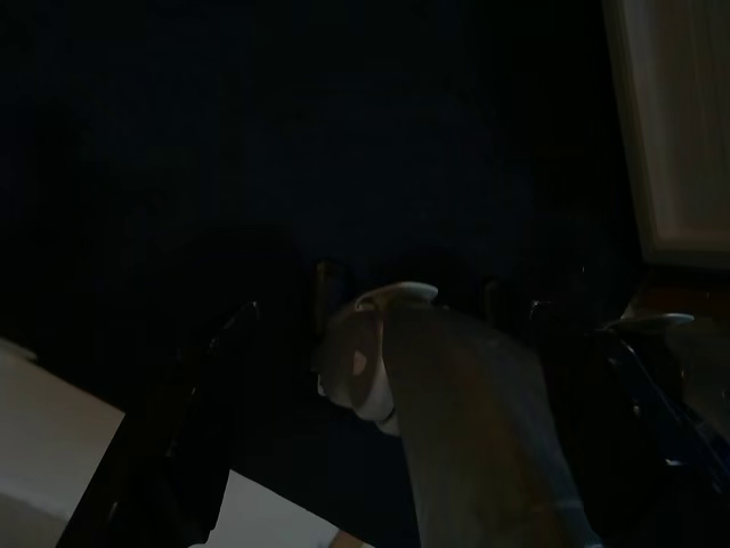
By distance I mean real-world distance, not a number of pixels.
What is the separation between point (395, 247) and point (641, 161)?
40.2cm

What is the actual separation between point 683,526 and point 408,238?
61.2cm

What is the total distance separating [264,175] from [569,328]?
548mm

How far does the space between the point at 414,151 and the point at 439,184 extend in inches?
2.40

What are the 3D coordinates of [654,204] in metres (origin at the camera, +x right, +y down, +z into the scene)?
(0.442, -0.105, 0.717)

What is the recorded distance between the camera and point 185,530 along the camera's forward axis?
72 mm

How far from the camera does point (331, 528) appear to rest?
2.289 ft

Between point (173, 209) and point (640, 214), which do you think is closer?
point (173, 209)

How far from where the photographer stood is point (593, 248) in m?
0.791

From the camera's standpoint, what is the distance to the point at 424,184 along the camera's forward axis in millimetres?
666

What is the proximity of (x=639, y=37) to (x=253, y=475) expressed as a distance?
2.685 ft

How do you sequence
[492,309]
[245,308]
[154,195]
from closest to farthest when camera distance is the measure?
[245,308]
[154,195]
[492,309]

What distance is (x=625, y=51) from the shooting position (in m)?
0.667

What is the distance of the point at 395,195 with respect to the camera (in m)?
0.653

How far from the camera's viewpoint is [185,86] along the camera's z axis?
0.553 metres

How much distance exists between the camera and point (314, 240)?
2.057 ft

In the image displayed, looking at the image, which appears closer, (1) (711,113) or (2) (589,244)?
(1) (711,113)

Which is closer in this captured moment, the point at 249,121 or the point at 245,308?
the point at 245,308

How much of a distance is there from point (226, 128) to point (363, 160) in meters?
0.180

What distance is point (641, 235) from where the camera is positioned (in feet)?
2.490

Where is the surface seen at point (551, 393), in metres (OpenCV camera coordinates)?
(0.040, 0.026, 0.101)

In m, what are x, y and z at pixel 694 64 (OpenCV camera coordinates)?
(0.435, -0.279, 0.620)

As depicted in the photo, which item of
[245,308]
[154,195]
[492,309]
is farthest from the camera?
[492,309]
